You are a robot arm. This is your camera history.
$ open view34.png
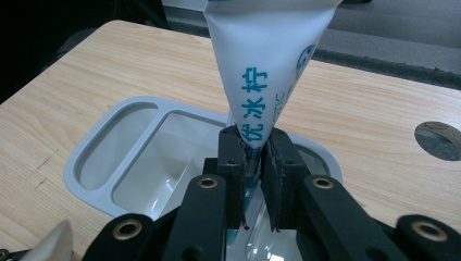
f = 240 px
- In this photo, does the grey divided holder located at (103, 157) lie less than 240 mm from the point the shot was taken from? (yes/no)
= yes
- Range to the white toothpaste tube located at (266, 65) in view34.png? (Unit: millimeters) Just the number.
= 67
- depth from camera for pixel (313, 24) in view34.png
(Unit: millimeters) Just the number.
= 64
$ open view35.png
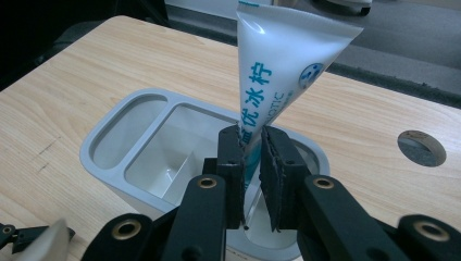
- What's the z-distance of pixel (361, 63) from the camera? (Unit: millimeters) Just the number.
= 1262
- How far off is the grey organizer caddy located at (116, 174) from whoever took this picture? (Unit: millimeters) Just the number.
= 139
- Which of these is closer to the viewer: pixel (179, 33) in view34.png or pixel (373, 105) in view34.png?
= pixel (373, 105) in view34.png
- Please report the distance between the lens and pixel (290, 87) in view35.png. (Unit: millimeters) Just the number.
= 76
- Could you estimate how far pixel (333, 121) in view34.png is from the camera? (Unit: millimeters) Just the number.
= 276
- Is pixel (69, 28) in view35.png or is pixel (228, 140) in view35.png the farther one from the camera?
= pixel (69, 28) in view35.png
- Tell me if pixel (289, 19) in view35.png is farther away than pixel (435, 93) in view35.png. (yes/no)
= no
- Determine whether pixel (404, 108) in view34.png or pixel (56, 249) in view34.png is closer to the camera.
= pixel (56, 249) in view34.png
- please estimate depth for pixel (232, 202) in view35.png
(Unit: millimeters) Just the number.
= 78
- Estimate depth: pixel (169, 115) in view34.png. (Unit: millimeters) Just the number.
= 159
